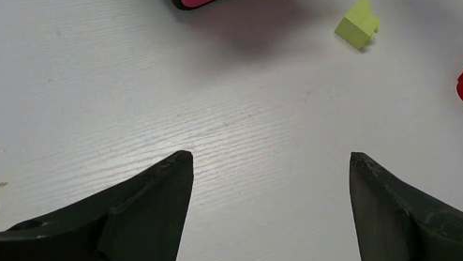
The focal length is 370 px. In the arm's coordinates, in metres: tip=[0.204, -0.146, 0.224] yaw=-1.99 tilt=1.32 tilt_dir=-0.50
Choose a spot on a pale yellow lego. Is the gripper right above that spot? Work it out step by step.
Pale yellow lego: pixel (359, 25)
Where the gripper would land: (211, 228)
Gap right in the image: about 0.150 m
Gap up in the image: about 0.231 m
Image right, in the arm's axes = (cos(yaw), sin(yaw)) = (cos(-1.99), sin(-1.99)) = (-0.407, -0.913)
Image up, in the arm's axes = (-sin(yaw), cos(yaw)) = (0.913, -0.407)
Move = gap right * image right + gap up * image up = 0.150 * (-0.407, -0.913) + 0.231 * (0.913, -0.407) = (0.150, -0.231) m
New position = tip + move = (0.204, -0.146) + (0.150, -0.231) = (0.354, -0.377) m
Distance to move = sqrt(0.150^2 + (-0.231)^2) = 0.275 m
Lined up (within 0.02 m)? 0.275 >= 0.02, so no
